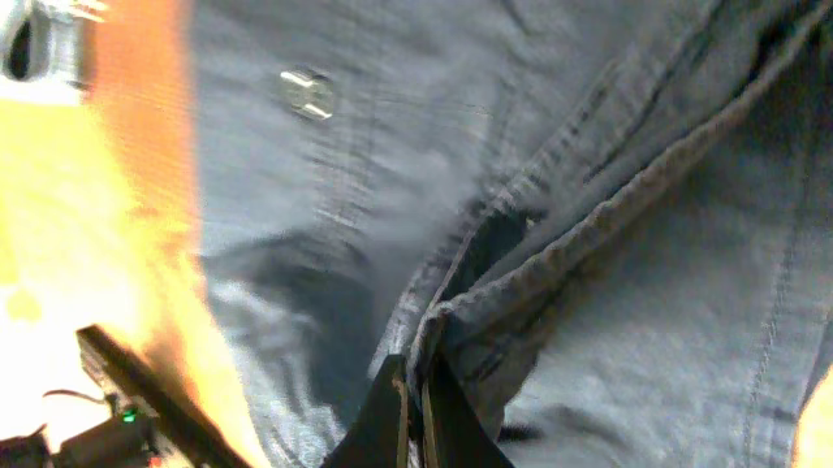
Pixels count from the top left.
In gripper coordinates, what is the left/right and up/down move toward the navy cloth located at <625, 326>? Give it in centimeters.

right: 7.7 centimeters, down: 2.4 centimeters

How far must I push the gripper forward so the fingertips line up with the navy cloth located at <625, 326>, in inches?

2.1 inches

